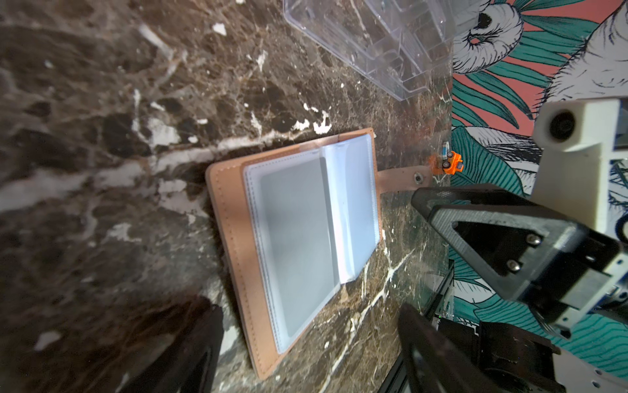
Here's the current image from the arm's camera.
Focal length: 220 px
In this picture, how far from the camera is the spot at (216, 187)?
8.9 centimeters
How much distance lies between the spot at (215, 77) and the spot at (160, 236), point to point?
6.4 centimeters
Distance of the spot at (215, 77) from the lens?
9.5 centimeters
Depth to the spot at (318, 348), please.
15.6 centimeters
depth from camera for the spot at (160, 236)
8.0 centimeters
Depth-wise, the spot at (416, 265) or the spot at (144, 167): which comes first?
the spot at (144, 167)
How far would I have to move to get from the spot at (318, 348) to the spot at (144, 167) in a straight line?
15.1 centimeters
